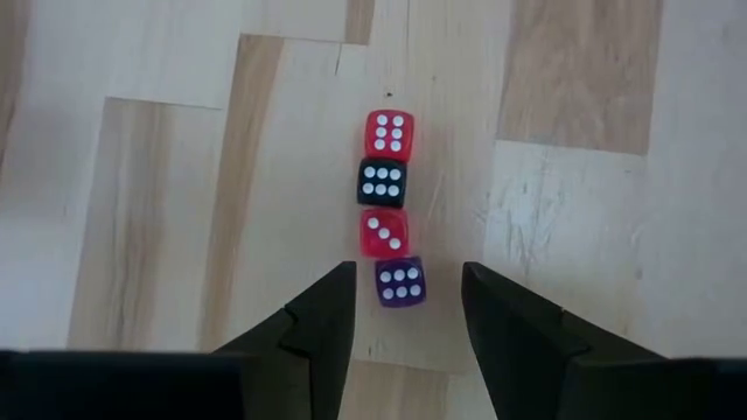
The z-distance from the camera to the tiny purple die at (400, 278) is 4.2 inches.
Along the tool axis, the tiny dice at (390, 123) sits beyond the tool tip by 0.6 inches.
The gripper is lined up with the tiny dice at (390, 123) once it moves 0.3 inches left and 1.6 inches up.
